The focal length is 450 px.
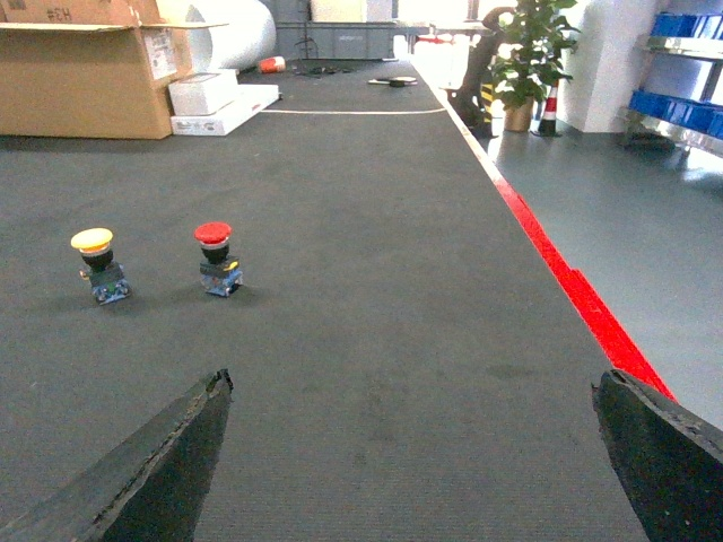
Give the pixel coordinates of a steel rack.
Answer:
(684, 47)

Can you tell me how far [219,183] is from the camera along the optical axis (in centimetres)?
86.0

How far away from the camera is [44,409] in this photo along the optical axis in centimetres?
37.2

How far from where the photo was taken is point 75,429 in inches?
14.00

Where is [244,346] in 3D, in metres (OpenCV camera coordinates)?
(-0.122, 0.063, 0.443)

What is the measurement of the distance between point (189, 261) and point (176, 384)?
234 millimetres

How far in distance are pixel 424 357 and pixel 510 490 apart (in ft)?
0.48

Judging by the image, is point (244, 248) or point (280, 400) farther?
point (244, 248)

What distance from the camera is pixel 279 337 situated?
456 mm

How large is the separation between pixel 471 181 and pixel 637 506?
845mm

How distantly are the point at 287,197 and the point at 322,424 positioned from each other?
52.4cm

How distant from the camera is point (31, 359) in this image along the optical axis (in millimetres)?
424

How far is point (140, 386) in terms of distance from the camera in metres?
0.40

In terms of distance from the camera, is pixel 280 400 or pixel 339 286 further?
pixel 339 286

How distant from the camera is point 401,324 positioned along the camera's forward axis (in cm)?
47.8

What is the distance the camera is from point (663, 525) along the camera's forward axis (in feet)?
0.27

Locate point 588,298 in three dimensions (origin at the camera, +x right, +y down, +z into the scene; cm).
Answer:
(25.9, 2.0, 53.3)

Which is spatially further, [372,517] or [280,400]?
[280,400]
